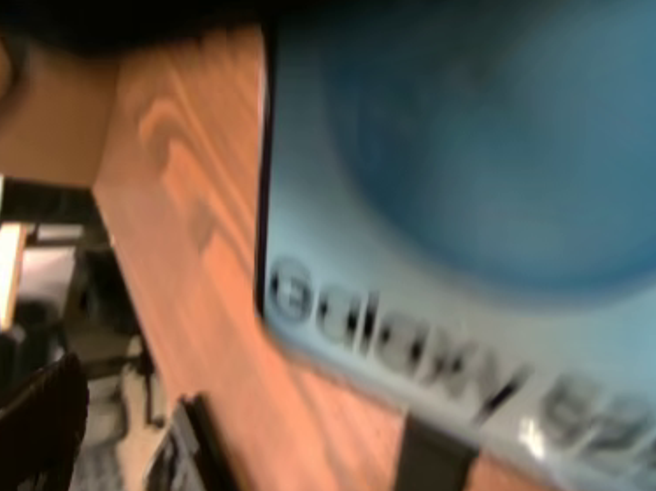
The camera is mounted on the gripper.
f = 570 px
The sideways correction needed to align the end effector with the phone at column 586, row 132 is 26 millimetres right.
